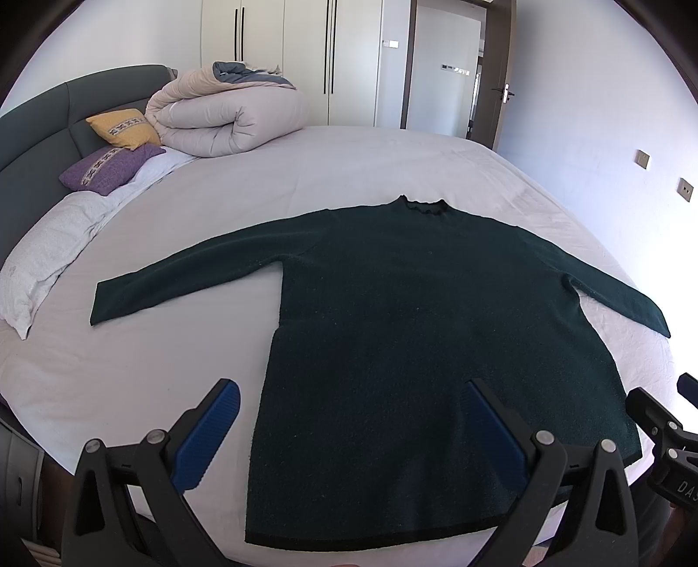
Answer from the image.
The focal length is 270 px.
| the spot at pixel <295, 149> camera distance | 87cm. |
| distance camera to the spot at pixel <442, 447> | 19cm. |
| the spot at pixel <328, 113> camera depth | 213cm. |
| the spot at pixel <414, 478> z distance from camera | 18cm. |
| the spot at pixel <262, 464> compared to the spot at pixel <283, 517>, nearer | The spot at pixel <283, 517>. |
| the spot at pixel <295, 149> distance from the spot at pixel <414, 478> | 102cm. |
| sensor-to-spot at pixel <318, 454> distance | 19cm. |
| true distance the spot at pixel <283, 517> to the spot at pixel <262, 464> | 5cm. |
